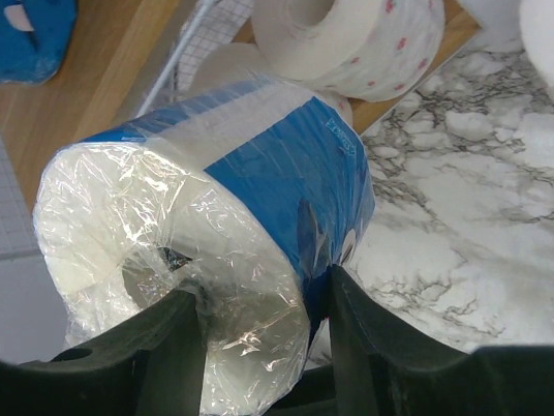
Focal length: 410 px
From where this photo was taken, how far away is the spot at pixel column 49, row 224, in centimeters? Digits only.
13.7

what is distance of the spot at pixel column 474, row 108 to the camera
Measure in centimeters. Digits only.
33.7

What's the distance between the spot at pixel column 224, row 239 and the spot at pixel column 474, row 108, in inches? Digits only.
11.9

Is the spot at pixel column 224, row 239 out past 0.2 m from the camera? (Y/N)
N.

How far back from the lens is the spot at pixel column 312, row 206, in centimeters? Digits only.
13.3

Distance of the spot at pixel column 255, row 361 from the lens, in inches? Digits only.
5.1

